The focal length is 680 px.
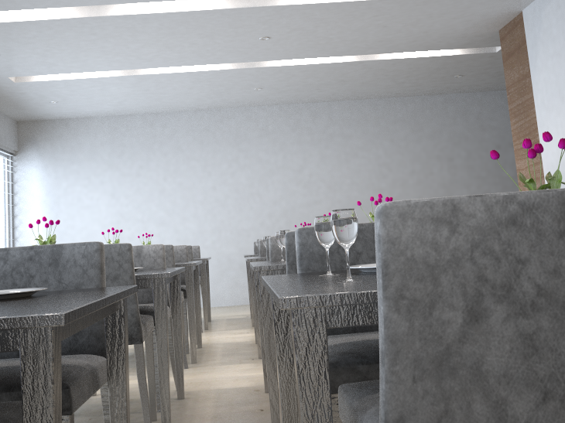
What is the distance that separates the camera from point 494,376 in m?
0.90

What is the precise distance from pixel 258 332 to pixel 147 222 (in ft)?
14.6

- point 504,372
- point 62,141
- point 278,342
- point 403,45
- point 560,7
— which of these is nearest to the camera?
point 504,372

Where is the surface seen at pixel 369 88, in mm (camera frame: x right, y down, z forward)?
(1054, -1489, 8238)

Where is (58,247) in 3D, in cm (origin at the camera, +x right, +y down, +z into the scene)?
(-65, 10, 197)

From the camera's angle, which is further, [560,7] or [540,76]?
[540,76]

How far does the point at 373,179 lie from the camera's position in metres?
8.83

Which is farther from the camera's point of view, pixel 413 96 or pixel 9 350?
pixel 413 96

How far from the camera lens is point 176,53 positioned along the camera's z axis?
611 cm

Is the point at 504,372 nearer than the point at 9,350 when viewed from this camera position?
Yes

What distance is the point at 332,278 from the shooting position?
4.97 ft

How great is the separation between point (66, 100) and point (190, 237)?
230 centimetres

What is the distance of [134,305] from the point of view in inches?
102

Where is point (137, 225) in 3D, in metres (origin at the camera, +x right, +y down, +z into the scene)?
(-1.83, 0.17, 8.60)

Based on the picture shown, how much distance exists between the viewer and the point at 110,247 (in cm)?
257

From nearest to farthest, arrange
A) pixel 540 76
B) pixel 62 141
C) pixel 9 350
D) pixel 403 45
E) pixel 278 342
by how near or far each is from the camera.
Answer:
pixel 9 350 → pixel 278 342 → pixel 540 76 → pixel 403 45 → pixel 62 141

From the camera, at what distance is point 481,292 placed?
35.0 inches

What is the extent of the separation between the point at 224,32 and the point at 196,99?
253 centimetres

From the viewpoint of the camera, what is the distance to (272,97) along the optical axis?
8328mm

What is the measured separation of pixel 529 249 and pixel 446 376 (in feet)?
0.63

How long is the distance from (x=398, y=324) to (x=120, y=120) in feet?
26.8

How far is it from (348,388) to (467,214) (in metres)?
0.53

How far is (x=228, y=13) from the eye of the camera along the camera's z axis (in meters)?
5.14
